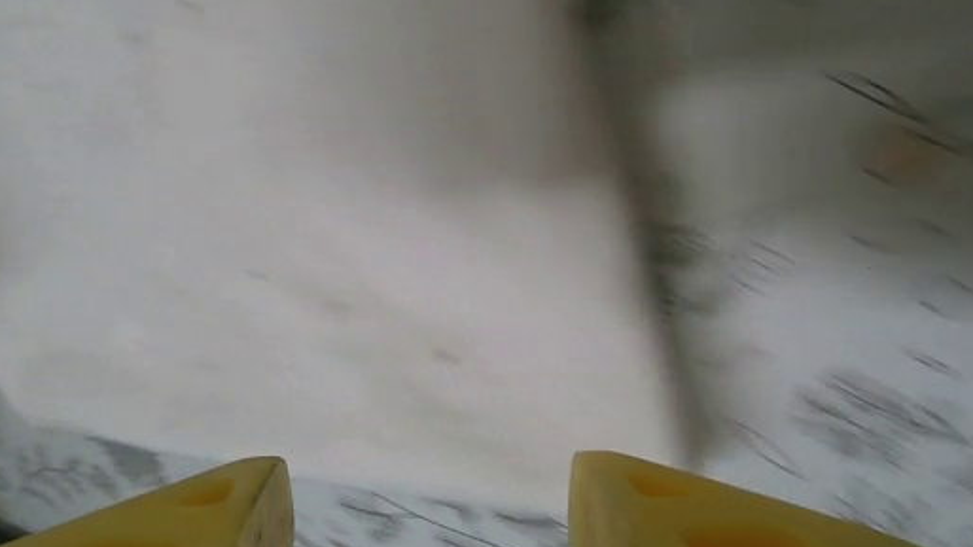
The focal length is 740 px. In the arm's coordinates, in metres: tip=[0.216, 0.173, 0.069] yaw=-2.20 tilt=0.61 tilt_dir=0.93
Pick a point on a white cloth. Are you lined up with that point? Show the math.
White cloth: at (209, 44)
Spot straight below the gripper: (606, 290)
Error right in the picture ≈ -0.096 m
Error up in the picture ≈ 0.035 m
Picture right, in the arm's axes = (cos(yaw), sin(yaw)) = (cos(-2.20), sin(-2.20)) = (-0.589, -0.808)
Picture up, in the arm's axes = (-sin(yaw), cos(yaw)) = (0.808, -0.589)
Move = error right × picture right + error up × picture up = -0.096 × (-0.589, -0.808) + 0.035 × (0.808, -0.589) = (0.085, 0.057) m
Target = tip + move = (0.216, 0.173) + (0.085, 0.057) = (0.301, 0.230) m
Length of the move = √(0.085² + 0.057²) = 0.102 m
Lined up (within 0.02 m)? 0.102 ≥ 0.02, so no
